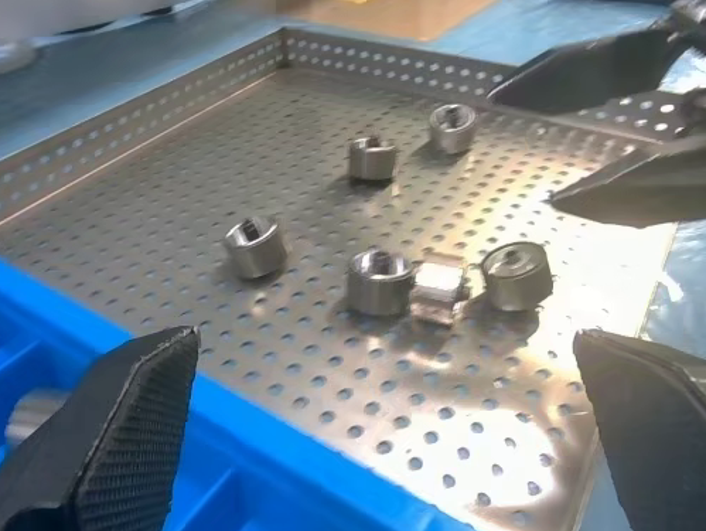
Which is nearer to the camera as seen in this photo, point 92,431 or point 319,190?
point 92,431

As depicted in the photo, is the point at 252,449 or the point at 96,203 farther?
the point at 96,203

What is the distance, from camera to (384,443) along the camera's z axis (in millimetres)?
237

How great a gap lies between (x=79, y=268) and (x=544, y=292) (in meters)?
0.279

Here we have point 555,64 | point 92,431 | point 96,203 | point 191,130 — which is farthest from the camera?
point 191,130

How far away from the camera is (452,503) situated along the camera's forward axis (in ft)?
0.702

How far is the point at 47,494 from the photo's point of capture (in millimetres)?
56

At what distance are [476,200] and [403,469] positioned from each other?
21.6cm

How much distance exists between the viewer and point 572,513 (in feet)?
0.694

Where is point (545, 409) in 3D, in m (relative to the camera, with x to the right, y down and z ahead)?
(0.085, 0.064, 0.248)

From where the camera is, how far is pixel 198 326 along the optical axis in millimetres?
300

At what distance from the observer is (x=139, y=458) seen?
7.3 cm

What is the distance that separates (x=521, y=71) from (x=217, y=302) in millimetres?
196

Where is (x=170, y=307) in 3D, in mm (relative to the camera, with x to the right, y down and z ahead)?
(-105, 25, 312)

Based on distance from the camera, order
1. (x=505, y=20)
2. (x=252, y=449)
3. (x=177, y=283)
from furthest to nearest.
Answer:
1. (x=505, y=20)
2. (x=177, y=283)
3. (x=252, y=449)

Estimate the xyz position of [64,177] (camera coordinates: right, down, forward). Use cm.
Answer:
(-22.7, -6.9, 42.5)

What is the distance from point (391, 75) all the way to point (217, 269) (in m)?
0.307

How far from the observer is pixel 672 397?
3.05 inches

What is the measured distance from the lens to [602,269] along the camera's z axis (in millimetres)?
323

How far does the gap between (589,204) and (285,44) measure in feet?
1.583

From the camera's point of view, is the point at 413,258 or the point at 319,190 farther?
the point at 319,190

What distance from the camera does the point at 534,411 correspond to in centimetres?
24.7

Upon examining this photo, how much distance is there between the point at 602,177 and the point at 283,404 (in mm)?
163
